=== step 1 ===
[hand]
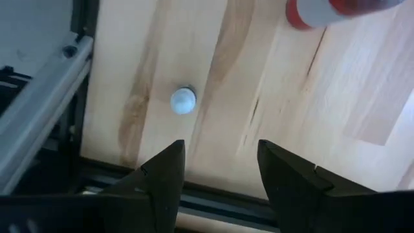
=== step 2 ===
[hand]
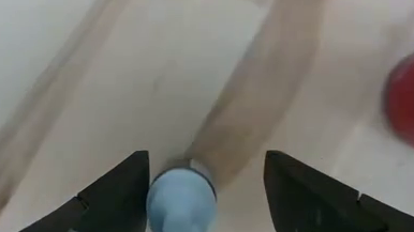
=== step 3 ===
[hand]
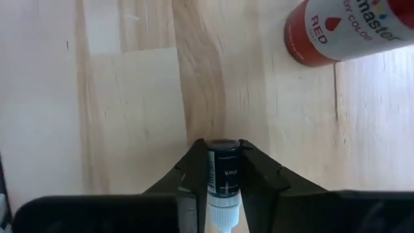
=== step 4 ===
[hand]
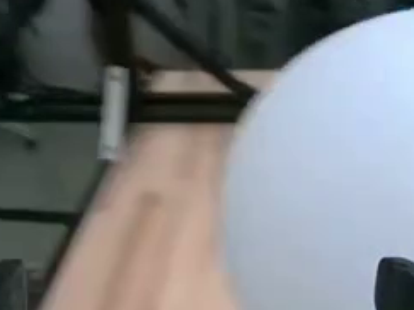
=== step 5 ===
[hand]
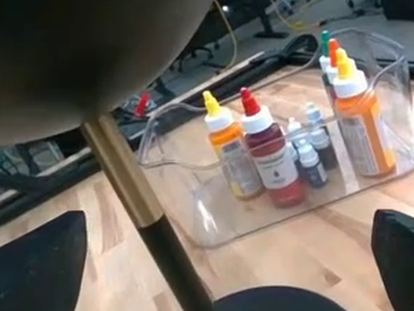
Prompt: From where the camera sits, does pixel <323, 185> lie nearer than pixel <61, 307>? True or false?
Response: False.

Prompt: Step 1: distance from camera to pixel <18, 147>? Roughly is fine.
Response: About 13 centimetres from the camera.

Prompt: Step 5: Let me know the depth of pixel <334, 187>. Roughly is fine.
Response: Around 43 centimetres.

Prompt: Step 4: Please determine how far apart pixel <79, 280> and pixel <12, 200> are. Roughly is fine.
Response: Roughly 160 centimetres.

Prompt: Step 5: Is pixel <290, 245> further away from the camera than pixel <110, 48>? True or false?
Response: True.

